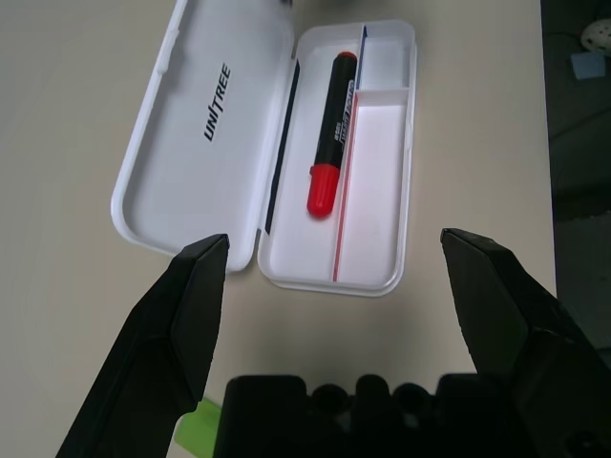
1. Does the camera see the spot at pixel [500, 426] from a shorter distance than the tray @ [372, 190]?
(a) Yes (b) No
a
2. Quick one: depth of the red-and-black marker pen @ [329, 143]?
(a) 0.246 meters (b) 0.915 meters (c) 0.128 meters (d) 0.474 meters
a
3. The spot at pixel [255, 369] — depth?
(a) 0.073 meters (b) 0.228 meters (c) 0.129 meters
b
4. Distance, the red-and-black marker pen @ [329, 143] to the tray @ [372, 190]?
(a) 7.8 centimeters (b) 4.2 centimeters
b
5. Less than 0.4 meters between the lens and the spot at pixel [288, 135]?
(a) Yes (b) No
a
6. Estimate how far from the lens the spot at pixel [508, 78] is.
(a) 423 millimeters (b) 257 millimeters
b
